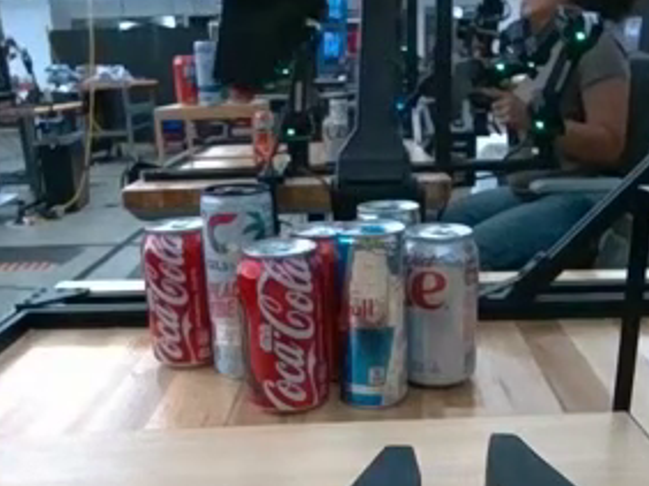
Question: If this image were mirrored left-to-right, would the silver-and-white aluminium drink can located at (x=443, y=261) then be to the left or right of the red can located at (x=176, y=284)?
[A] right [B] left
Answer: [B]

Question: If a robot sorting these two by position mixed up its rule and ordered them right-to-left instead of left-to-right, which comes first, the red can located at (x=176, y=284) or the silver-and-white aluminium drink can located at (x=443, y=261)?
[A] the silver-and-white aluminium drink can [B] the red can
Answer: [A]

